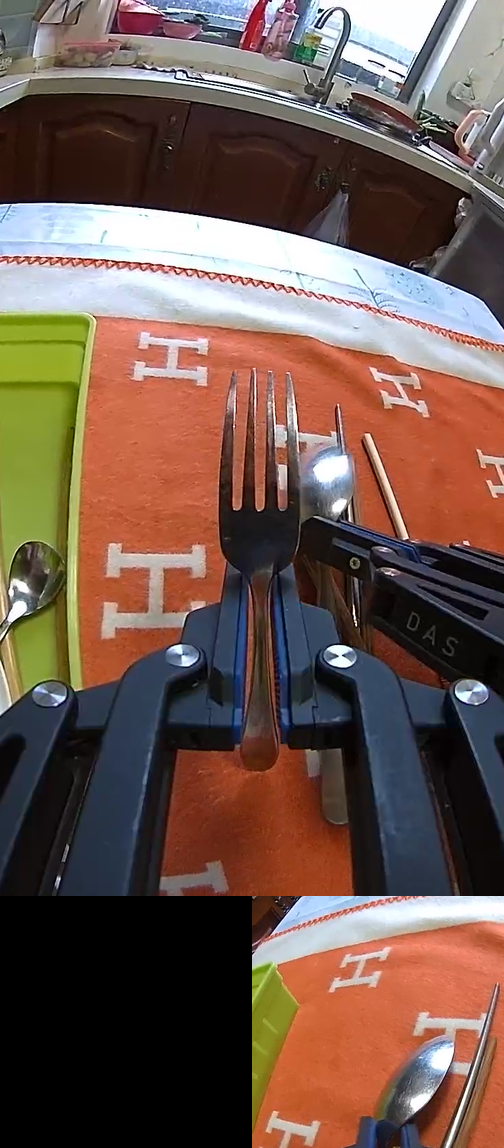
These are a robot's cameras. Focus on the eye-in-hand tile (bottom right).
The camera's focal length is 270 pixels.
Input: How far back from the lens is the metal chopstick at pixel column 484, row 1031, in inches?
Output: Approximately 5.6 in.
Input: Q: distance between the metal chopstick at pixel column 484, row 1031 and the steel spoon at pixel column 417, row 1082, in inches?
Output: Approximately 2.1 in.
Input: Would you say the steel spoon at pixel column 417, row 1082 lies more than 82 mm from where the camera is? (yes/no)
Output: Yes.
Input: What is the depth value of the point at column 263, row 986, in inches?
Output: Approximately 7.6 in.
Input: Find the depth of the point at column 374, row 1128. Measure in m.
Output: Approximately 0.104 m.
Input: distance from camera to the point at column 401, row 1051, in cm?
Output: Approximately 15.9 cm.
